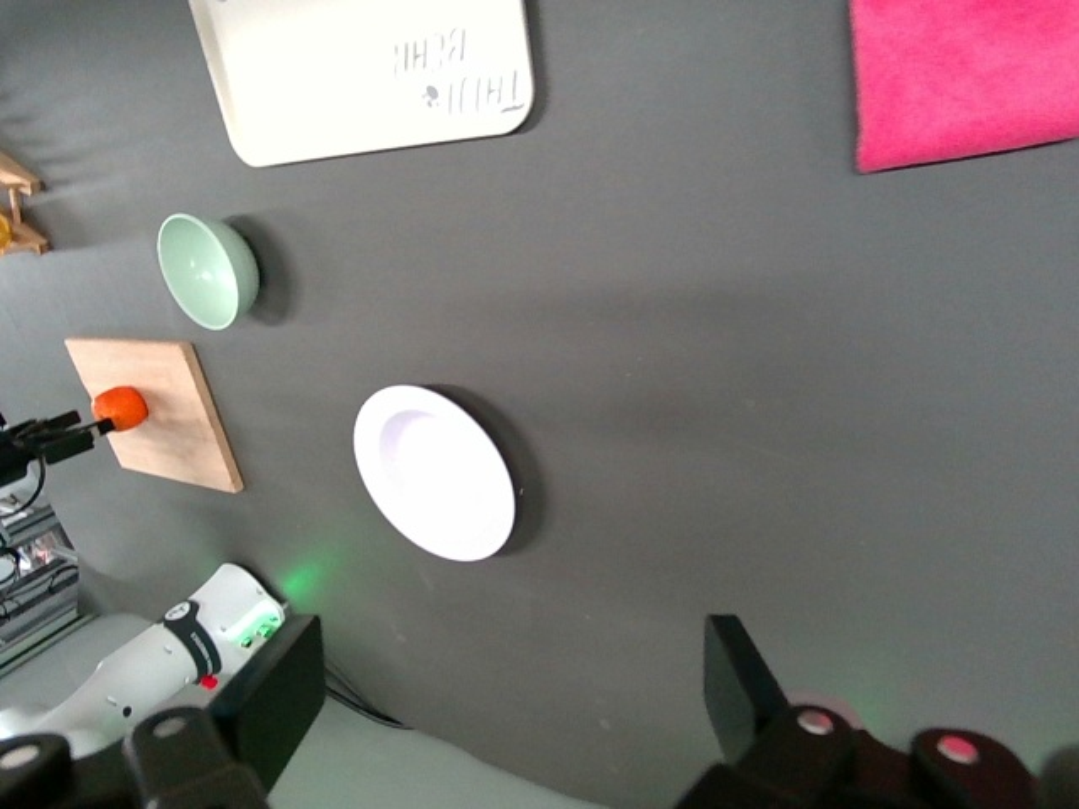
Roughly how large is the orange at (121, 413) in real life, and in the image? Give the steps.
True size ≈ 6.8 cm
Edges: (109, 389), (129, 428)
Apparent size = sqrt((129 - 109)^2 + (428 - 389)^2) = 44 px
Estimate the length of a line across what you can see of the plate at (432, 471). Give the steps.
True size ≈ 21.8 cm
Edges: (370, 400), (500, 548)
Apparent size = sqrt((500 - 370)^2 + (548 - 400)^2) = 197 px
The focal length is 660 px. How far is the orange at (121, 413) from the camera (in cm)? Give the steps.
Distance from the camera = focal length * true size / apparent size = 660 * 6.8 / 44 = 102.0 cm
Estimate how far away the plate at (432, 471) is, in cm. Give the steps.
Distance from the camera = focal length * true size / apparent size = 660 * 21.8 / 197 = 73.0 cm
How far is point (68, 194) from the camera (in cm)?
91.6
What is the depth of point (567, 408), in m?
0.638
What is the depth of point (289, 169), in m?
0.688
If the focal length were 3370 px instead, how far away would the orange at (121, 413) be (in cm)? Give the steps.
Distance from the camera = focal length * true size / apparent size = 3370 * 6.8 / 44 = 520.8 cm
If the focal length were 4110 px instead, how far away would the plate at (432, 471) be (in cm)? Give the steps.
Distance from the camera = focal length * true size / apparent size = 4110 * 21.8 / 197 = 454.8 cm
